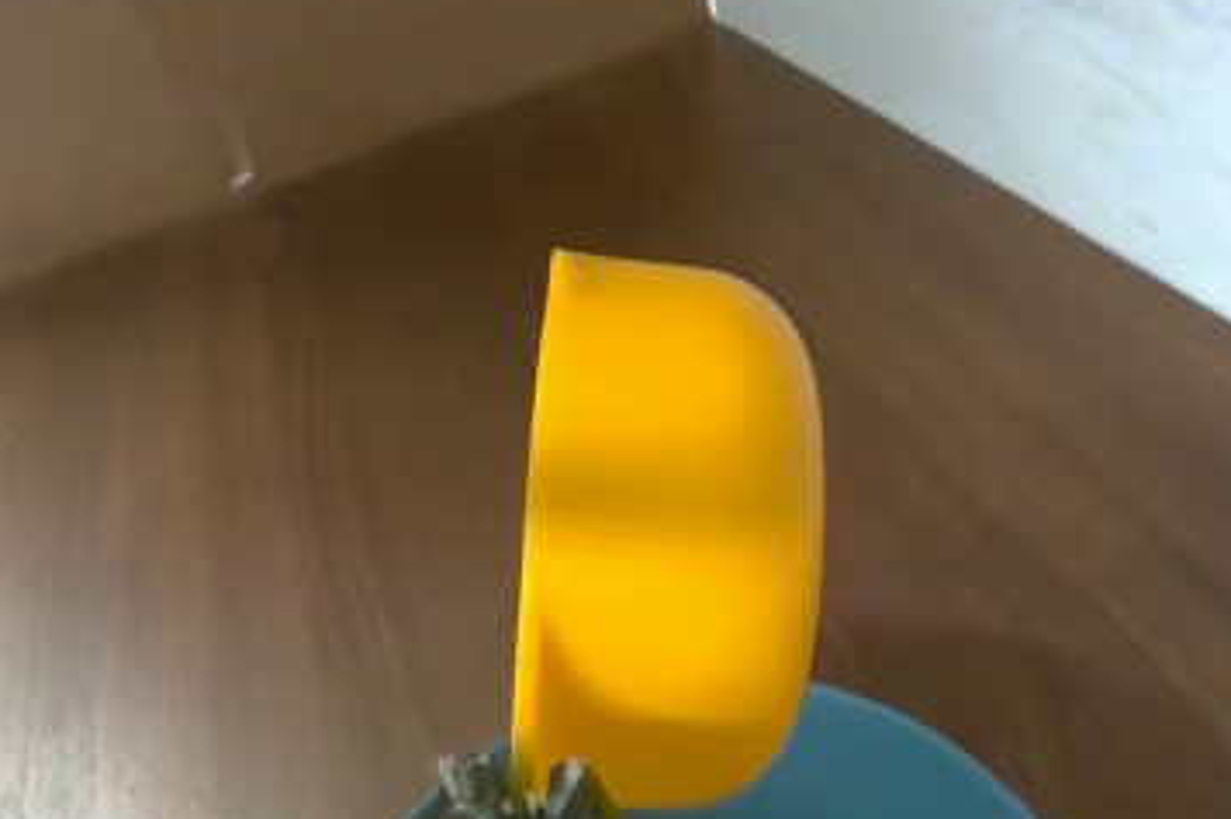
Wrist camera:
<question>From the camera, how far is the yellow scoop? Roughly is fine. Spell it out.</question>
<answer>eleven centimetres</answer>
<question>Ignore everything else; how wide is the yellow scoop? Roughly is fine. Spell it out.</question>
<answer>three centimetres</answer>
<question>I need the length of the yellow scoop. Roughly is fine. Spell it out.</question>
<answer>six centimetres</answer>
